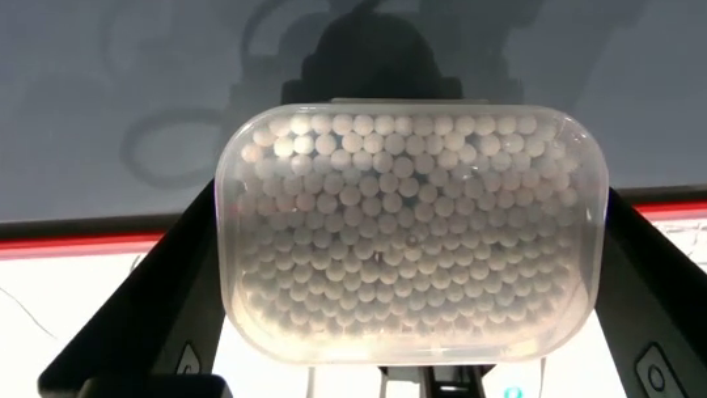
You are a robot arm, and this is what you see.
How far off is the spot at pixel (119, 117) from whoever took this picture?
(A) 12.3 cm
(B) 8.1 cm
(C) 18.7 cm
C
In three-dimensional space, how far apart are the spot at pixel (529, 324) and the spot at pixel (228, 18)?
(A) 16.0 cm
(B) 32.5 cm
A
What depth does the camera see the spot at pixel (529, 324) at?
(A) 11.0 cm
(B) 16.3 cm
A
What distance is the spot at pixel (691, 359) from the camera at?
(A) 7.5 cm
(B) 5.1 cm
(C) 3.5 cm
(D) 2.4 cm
A
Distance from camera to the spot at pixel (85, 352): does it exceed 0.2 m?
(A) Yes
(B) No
B
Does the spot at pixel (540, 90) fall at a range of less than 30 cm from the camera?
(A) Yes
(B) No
A
